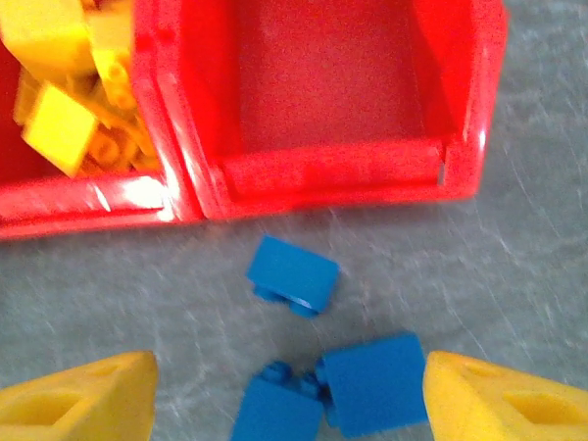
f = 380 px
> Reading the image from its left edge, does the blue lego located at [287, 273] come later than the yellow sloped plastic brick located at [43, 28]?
Yes.
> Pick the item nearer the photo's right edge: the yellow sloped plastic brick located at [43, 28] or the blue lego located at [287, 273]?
The blue lego.
